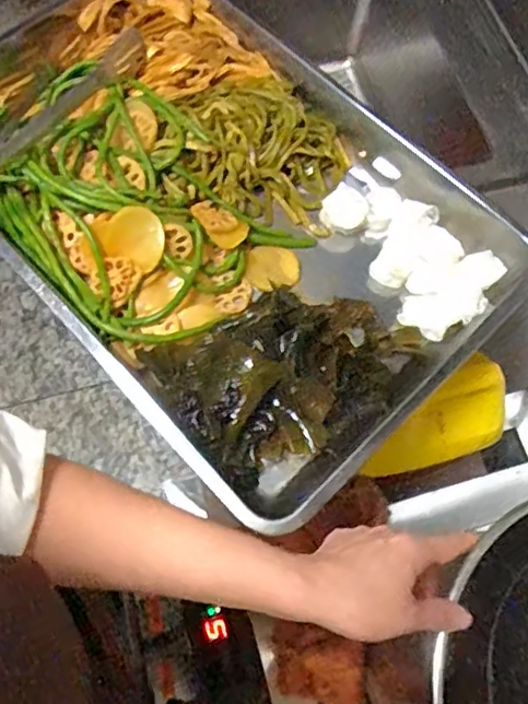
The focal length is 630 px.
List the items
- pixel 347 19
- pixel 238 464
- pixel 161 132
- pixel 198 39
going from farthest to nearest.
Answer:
pixel 347 19 → pixel 198 39 → pixel 161 132 → pixel 238 464

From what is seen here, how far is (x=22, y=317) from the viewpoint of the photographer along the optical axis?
1.447m

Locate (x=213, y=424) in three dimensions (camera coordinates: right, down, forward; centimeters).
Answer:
(-4.5, 6.3, 56.7)

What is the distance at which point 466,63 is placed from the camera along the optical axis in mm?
819

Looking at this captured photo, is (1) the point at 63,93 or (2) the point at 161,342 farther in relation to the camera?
(1) the point at 63,93

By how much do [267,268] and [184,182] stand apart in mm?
131

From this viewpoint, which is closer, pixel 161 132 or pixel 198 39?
pixel 161 132

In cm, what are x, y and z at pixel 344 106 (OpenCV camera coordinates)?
(9.3, -28.2, 71.1)

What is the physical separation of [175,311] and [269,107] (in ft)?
0.838

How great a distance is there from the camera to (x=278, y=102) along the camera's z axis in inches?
27.05

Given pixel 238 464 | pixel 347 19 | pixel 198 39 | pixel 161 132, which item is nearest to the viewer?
pixel 238 464

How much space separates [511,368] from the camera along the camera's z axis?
1.041 metres

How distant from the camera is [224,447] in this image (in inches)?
22.56

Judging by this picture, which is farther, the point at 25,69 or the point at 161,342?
the point at 25,69

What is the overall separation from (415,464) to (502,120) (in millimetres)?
433

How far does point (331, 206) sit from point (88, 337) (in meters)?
0.297

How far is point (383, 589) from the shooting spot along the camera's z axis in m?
0.391

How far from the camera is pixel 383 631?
1.288ft

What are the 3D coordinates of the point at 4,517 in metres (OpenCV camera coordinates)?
(-0.137, 0.087, 0.337)

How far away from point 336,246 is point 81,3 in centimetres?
41.2

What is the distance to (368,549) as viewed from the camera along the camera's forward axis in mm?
411

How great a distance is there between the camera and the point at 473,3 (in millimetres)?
839

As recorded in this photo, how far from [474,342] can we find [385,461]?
0.685 feet
